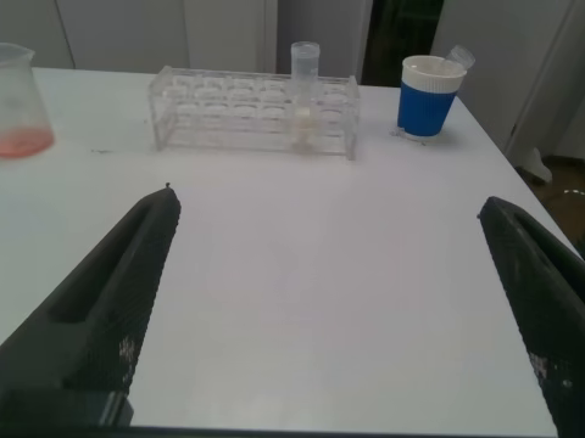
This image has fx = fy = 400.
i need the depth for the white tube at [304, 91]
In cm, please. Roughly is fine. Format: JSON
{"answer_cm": 46}
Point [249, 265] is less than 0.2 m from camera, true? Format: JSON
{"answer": false}
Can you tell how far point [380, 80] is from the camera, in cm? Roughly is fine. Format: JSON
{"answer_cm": 251}
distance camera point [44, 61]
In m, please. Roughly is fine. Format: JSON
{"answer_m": 1.33}
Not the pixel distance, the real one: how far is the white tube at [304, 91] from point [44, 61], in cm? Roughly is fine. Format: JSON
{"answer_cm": 127}
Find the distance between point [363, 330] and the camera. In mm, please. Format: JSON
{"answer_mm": 294}
